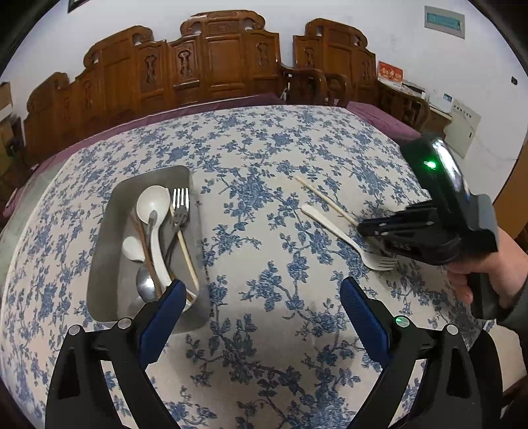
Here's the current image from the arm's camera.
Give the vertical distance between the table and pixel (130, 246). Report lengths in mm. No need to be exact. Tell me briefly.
Relative to the table, the height of pixel (130, 246) is 16 millimeters.
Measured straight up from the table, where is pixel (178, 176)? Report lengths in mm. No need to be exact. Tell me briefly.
Pixel (178, 176) is 39 millimeters above the table.
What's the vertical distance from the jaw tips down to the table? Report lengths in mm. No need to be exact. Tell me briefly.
The fingertips are 77 millimeters off the table.
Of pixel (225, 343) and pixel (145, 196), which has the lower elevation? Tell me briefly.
Of pixel (225, 343) and pixel (145, 196), pixel (225, 343) is lower.
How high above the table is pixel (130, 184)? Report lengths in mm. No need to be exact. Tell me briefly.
Relative to the table, the height of pixel (130, 184) is 44 millimeters.
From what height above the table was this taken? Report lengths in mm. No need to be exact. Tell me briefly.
The lens's height over the table is 199 millimeters.
